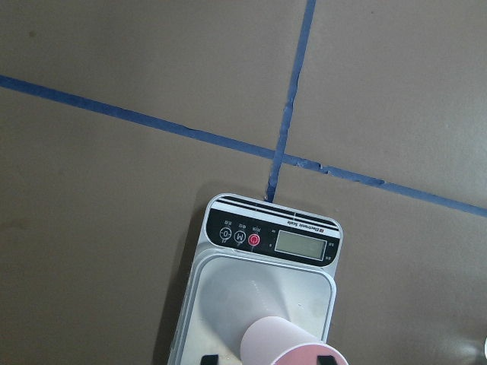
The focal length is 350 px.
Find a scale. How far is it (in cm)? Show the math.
Location: (266, 256)
Edges: (189, 276), (331, 311)
Size in the image = sqrt((331 - 189)**2 + (311 - 276)**2) = 146 px
Actual size ~ 14.7 cm
Distance = focal length * actual size / size in the image = 350 * 14.7 / 146 = 35.2 cm
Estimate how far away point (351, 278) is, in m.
0.400
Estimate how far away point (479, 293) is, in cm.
44.8
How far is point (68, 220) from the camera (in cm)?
32.2
